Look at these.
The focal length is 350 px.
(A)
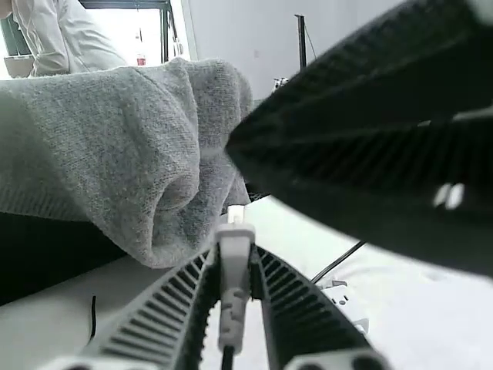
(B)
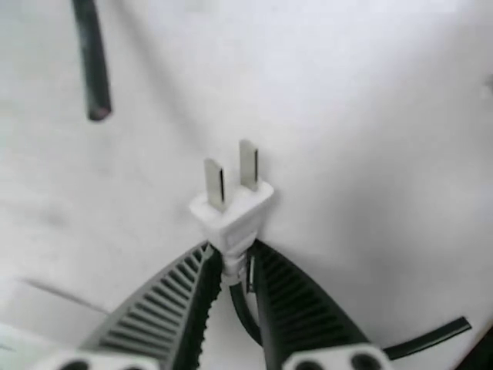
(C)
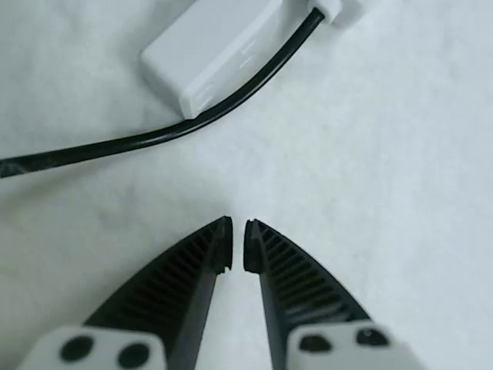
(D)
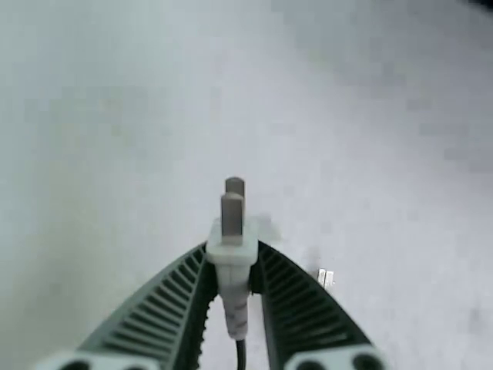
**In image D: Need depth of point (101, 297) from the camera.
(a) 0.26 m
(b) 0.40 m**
(a) 0.26 m

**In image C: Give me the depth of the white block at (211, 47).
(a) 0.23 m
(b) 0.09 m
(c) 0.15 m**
(c) 0.15 m

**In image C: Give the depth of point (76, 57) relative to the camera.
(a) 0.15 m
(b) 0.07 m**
(a) 0.15 m

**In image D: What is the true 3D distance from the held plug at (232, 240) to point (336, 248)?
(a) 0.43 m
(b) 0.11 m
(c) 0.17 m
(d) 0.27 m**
(c) 0.17 m

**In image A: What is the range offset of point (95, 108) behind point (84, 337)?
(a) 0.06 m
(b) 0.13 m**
(a) 0.06 m

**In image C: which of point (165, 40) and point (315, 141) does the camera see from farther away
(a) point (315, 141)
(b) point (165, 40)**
(a) point (315, 141)

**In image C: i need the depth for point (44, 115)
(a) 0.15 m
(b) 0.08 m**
(a) 0.15 m

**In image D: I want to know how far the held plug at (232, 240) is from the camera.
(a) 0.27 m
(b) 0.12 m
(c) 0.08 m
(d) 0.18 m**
(b) 0.12 m

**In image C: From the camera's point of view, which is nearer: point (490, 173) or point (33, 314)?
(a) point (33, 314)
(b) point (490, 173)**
(a) point (33, 314)

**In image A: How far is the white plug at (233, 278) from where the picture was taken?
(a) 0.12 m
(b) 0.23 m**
(a) 0.12 m

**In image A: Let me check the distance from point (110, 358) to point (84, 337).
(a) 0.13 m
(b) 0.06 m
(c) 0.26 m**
(c) 0.26 m

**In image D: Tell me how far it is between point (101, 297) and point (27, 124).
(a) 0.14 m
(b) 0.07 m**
(a) 0.14 m

